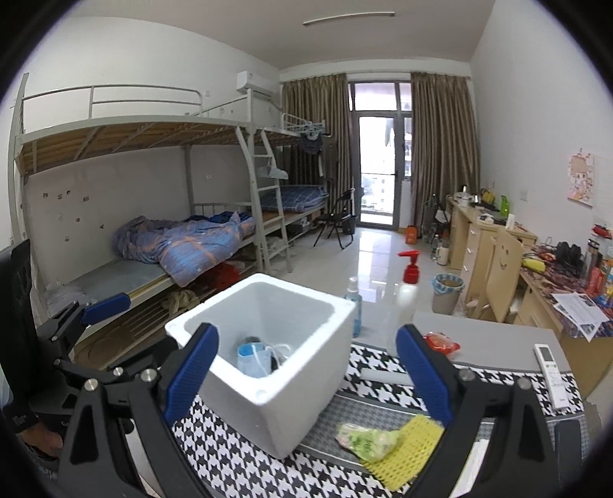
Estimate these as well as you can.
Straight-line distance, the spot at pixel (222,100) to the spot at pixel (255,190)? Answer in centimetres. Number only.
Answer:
188.3
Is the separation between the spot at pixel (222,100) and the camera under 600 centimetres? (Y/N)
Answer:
Y
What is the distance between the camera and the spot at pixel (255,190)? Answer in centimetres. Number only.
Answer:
183.4
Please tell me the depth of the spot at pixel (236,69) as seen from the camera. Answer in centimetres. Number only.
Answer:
252.3
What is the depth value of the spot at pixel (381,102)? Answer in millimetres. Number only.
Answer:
3126
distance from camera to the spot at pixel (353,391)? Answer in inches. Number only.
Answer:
13.1
